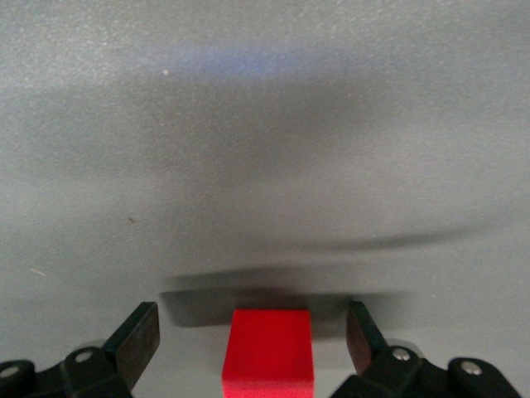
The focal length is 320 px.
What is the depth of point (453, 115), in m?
0.108
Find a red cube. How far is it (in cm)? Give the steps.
Location: (269, 352)
Edges: (226, 353), (311, 353)
Size in pixels = 311 - 226 = 85 px
Actual size ≈ 3.4 cm
Depth = focal length × actual size / size in pixels = 320 × 3.4 / 85 = 12.8 cm
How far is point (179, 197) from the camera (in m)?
0.125
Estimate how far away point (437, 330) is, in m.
0.147
